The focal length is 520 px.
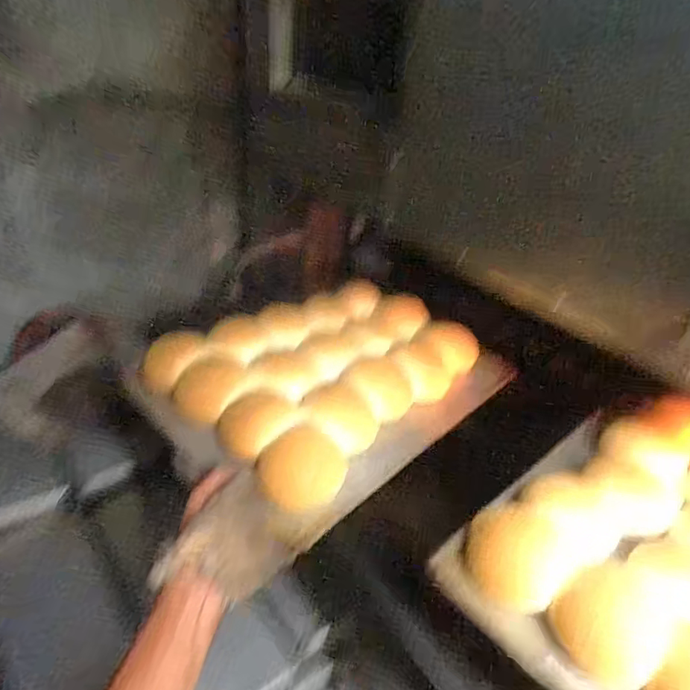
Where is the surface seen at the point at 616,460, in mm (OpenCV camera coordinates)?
(280, 119, 532)

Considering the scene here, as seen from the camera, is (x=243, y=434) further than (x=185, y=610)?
Yes

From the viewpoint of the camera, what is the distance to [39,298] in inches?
34.43

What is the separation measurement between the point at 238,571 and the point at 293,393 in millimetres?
200

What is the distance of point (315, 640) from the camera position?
25.99 inches

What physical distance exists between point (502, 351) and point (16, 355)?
777 millimetres

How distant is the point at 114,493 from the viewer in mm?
808

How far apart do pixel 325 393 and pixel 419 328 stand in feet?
0.70

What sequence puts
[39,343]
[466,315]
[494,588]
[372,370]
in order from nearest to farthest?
[494,588] < [372,370] < [466,315] < [39,343]

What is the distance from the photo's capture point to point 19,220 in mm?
794

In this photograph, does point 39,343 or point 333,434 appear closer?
point 333,434

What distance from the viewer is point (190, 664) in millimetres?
416

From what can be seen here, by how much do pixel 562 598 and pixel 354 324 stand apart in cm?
44.0

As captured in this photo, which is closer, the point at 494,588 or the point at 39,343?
the point at 494,588

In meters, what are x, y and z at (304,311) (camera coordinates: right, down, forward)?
(-0.059, -0.050, 0.754)

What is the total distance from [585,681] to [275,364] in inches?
17.47

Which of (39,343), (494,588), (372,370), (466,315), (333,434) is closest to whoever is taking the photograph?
(494,588)

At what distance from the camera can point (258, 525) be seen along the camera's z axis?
1.552 feet

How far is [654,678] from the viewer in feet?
1.20

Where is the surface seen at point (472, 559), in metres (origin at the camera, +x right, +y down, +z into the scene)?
(0.108, 0.181, 0.435)

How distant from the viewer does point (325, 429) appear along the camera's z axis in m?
0.54

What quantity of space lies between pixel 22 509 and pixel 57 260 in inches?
15.38

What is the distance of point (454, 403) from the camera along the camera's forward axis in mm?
674
